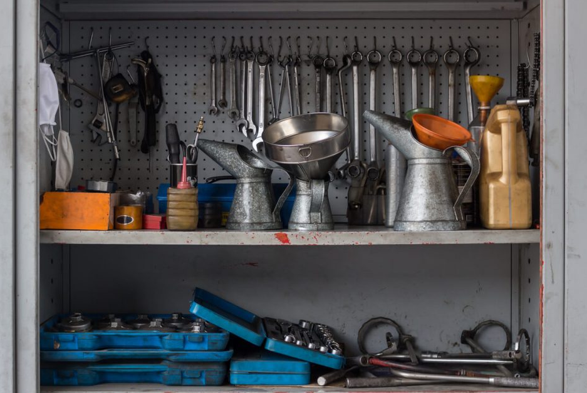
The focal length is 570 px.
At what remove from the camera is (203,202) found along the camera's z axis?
150cm

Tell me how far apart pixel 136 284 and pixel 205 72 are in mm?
669

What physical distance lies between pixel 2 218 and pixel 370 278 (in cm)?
101

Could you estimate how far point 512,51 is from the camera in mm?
1693

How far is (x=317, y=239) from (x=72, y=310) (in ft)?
2.87

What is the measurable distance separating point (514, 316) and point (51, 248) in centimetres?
136

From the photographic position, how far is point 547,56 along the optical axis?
1246mm

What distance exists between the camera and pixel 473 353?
164 cm

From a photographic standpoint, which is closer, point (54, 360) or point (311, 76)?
point (54, 360)

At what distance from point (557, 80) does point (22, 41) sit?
1.17 m

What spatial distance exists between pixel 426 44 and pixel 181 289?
104 centimetres

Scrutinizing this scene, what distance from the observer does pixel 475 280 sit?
1.72m

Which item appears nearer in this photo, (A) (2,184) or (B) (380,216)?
(A) (2,184)

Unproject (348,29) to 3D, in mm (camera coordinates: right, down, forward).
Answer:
(164, -498, 1700)

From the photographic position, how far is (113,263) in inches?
67.4

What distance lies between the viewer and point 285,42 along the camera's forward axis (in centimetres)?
170

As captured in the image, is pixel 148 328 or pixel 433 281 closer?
pixel 148 328

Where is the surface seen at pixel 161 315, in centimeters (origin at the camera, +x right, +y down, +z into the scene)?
(-38, 34, 163)

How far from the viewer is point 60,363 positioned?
1.38 m

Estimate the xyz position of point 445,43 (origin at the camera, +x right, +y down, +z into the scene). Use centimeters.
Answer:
(45, -46, 170)

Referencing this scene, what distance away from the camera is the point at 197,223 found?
54.2 inches
